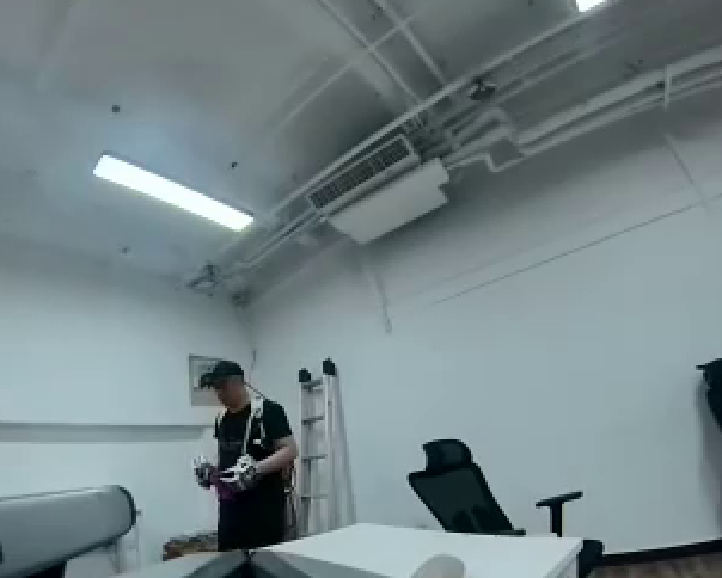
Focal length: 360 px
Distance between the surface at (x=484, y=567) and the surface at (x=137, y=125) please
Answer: About 284.6 cm
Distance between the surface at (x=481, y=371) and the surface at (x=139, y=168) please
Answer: About 253.6 cm
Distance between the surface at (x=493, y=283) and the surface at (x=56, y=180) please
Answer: About 325.8 cm
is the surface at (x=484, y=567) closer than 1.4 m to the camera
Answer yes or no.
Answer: Yes
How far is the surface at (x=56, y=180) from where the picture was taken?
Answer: About 208.2 cm
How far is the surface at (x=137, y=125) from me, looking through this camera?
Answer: About 211.6 cm
